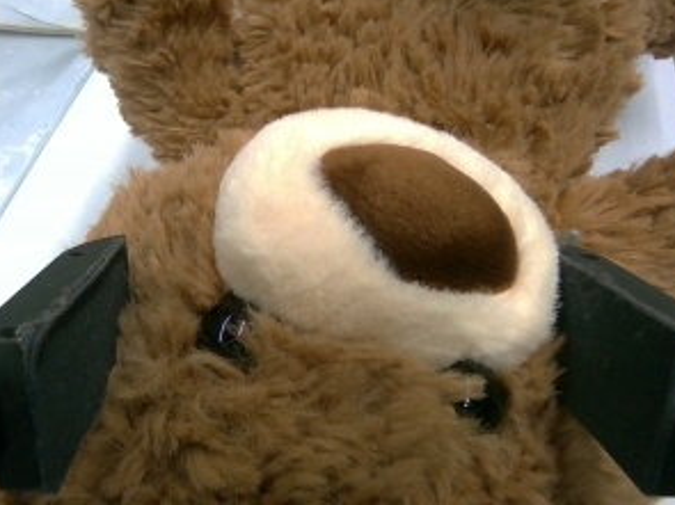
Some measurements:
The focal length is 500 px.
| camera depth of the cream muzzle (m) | 0.08 |
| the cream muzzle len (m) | 0.06 |
